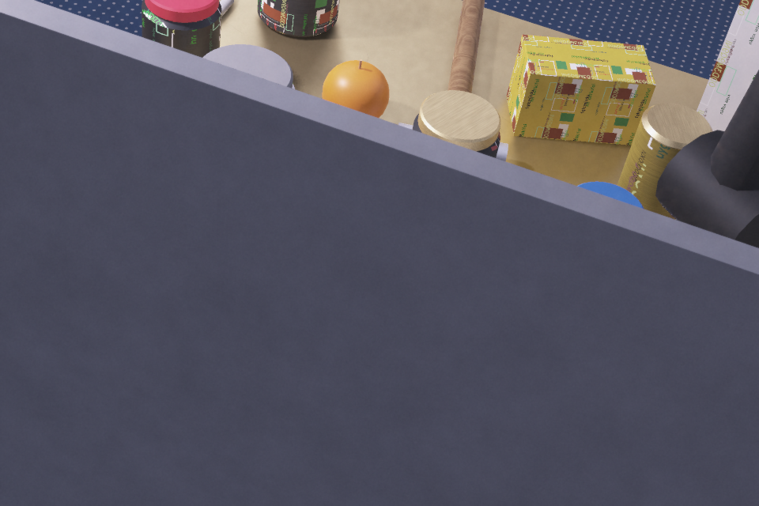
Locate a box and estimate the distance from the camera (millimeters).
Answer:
[579,89], 1224 millimeters

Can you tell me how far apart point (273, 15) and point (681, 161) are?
54.8 cm

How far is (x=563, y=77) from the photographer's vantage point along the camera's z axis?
3.975 feet

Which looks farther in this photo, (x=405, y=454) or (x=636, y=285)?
(x=405, y=454)

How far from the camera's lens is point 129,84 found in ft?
2.29

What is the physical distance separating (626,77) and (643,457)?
0.57m

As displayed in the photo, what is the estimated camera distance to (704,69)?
2.97m

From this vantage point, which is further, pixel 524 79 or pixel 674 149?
pixel 524 79

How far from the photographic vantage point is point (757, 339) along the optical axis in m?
0.66

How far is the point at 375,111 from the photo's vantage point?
1.21 metres

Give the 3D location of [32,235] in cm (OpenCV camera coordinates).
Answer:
(-23.1, -1.2, 81.9)

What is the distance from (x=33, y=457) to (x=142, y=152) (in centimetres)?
38.3

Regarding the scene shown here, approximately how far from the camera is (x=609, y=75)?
1.22 m

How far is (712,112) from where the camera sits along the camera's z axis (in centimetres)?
121.3

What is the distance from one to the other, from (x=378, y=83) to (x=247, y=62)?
0.18 m

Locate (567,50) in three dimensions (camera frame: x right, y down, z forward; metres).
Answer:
(0.190, -0.204, 1.243)

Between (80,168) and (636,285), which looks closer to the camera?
(636,285)

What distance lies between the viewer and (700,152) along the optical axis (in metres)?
0.93
